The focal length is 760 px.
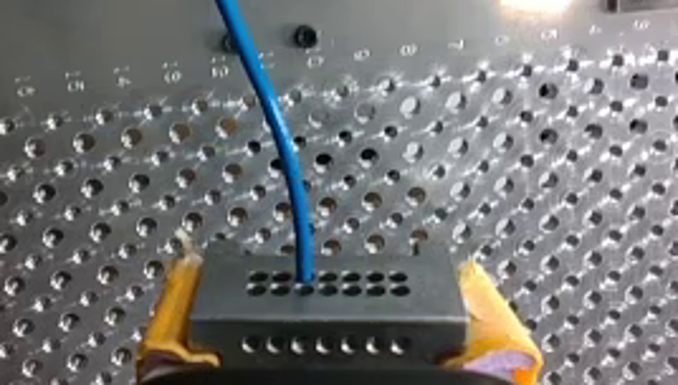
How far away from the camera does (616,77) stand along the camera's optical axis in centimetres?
33.5

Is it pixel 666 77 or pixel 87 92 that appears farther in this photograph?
pixel 666 77

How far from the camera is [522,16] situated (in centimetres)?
32.3

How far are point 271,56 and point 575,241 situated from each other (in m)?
0.164

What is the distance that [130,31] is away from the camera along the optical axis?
12.11 inches

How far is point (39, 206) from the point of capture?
32.4cm

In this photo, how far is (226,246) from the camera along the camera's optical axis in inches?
13.32

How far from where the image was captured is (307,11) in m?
0.313

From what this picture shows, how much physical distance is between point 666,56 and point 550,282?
0.112 m

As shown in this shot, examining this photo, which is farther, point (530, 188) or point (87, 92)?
point (530, 188)

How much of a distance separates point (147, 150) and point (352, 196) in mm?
91

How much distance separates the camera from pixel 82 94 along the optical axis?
0.313m

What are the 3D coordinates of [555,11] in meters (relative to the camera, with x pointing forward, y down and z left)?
(0.324, -0.076, -0.091)

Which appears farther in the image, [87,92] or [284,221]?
[284,221]

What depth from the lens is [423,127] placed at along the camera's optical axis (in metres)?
0.332

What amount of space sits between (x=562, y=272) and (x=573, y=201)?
3.4 cm

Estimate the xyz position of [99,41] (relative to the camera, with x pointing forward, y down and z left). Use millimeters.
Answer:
(308, -61, 98)

